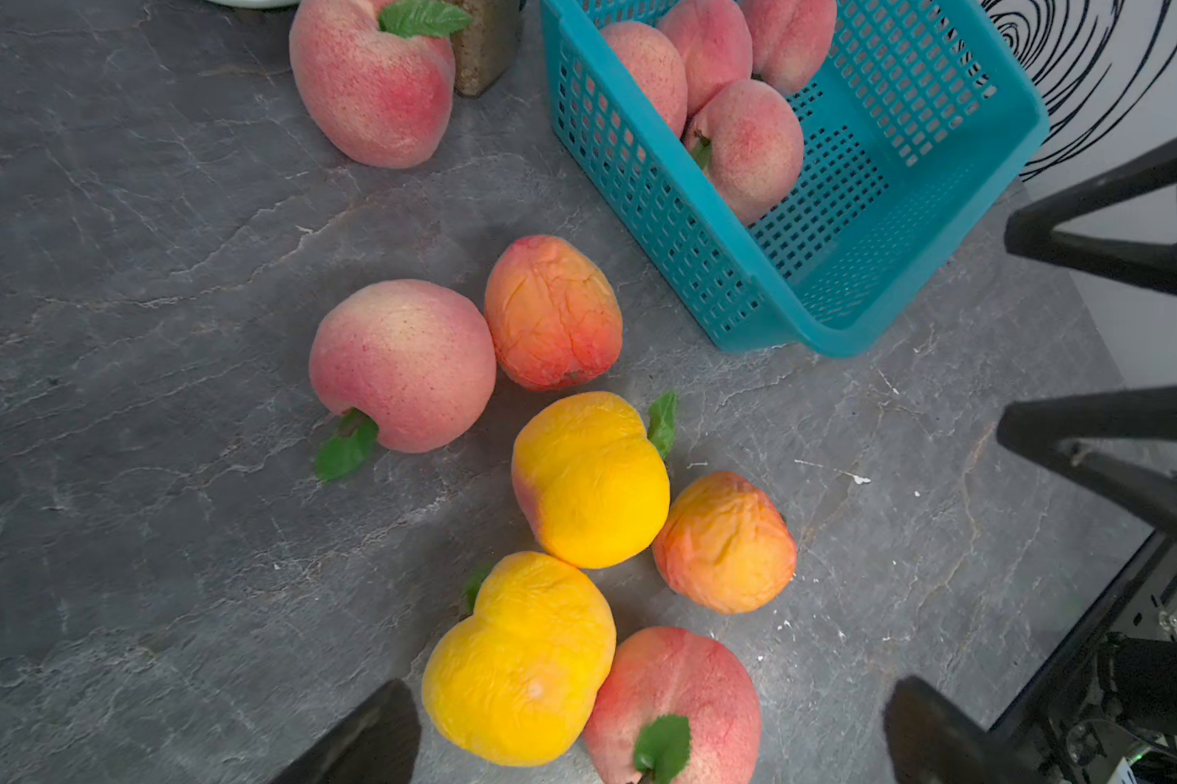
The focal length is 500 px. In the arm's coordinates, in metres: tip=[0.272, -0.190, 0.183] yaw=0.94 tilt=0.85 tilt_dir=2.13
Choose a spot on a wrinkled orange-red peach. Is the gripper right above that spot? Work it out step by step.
Wrinkled orange-red peach: at (726, 551)
Spot straight below the gripper: (540, 642)
Gap right in the image ≈ 0.089 m
Gap up in the image ≈ 0.034 m
Image right, in the arm's axes = (cos(yaw), sin(yaw)) = (cos(0.94), sin(0.94)) = (0.590, 0.808)
Image up, in the arm's axes = (-sin(yaw), cos(yaw)) = (-0.808, 0.590)
Move = gap right × image right + gap up × image up = 0.089 × (0.590, 0.808) + 0.034 × (-0.808, 0.590) = (0.025, 0.092) m
Goal = tip + move = (0.272, -0.190) + (0.025, 0.092) = (0.297, -0.098) m
Distance to move = √(0.025² + 0.092²) = 0.095 m
Lined up (within 0.02 m)? 0.095 ≥ 0.02, so no
